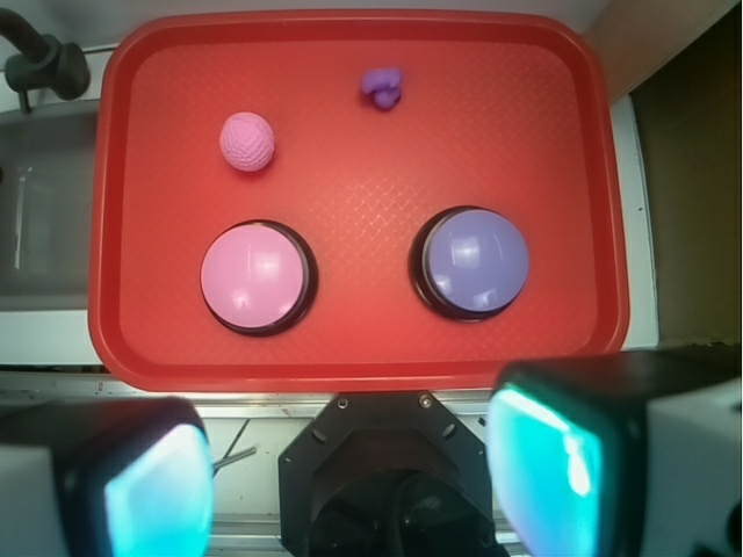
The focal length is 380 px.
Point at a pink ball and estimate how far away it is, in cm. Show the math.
Location: (246, 142)
Opposite edges: (247, 111), (247, 172)
Span in the image = 172 - 111 = 61 px
Physical span ≈ 4.3 cm
Depth = focal length × physical span / span in the image = 380 × 4.3 / 61 = 26.8 cm
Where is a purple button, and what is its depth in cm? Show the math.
Location: (475, 262)
Opposite edges: (436, 223), (513, 299)
Span in the image = √((513 - 436)² + (299 - 223)²) = 108 px
Physical span ≈ 7.6 cm
Depth = focal length × physical span / span in the image = 380 × 7.6 / 108 = 26.7 cm
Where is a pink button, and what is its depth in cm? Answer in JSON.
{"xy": [257, 280], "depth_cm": 26.3}
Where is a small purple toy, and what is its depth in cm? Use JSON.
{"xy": [382, 87], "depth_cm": 28.3}
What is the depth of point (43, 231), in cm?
30.6
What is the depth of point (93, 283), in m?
0.280
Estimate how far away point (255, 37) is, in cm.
30.4
